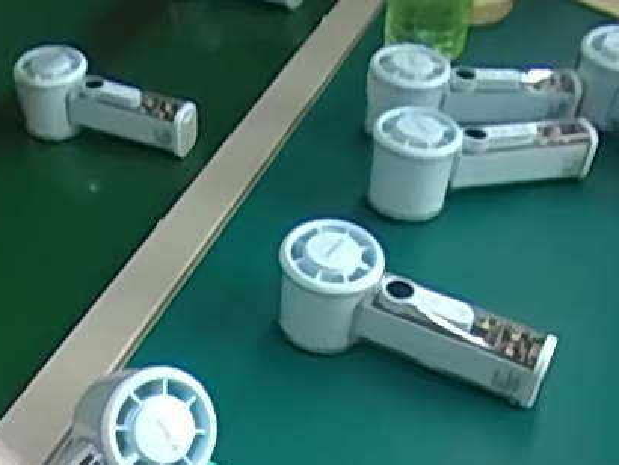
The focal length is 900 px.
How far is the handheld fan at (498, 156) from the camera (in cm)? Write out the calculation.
Opposite edges: (372, 153), (590, 168)
Real size ≈ 15.0 cm
Size in pixels = √((590 − 372)² + (168 − 153)²) = 219 px
Distance = focal length × real size / size in pixels = 900 × 15.0 / 219 = 61.6 cm
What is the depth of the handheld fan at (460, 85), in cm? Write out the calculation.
Opposite edges: (366, 96), (579, 78)
Real size ≈ 16.2 cm
Size in pixels = √((579 − 366)² + (96 − 78)²) = 214 px
Distance = focal length × real size / size in pixels = 900 × 16.2 / 214 = 68.1 cm
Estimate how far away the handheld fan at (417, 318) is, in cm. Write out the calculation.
Opposite edges: (280, 268), (558, 340)
Real size ≈ 16.3 cm
Size in pixels = √((558 − 280)² + (340 − 268)²) = 287 px
Distance = focal length × real size / size in pixels = 900 × 16.3 / 287 = 51.1 cm
